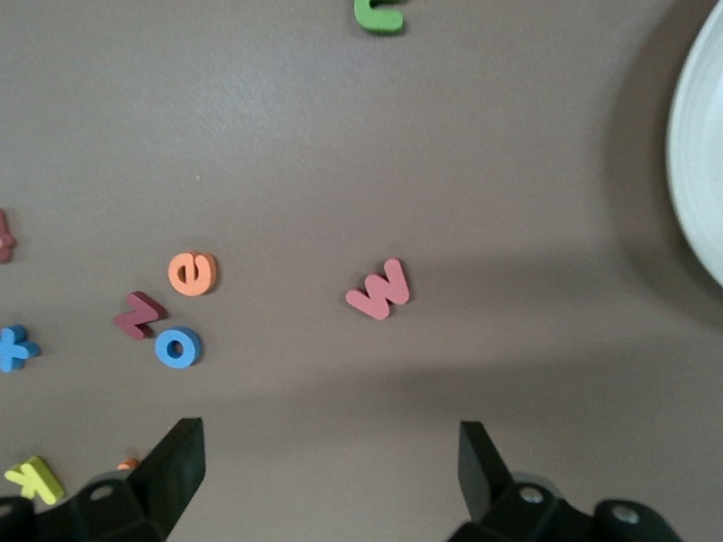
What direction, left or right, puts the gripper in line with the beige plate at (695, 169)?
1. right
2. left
1
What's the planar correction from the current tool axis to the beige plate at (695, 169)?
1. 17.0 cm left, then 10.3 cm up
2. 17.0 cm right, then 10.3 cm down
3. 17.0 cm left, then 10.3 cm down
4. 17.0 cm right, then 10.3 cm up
4
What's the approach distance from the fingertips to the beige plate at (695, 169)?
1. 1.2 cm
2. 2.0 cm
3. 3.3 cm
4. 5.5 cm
4
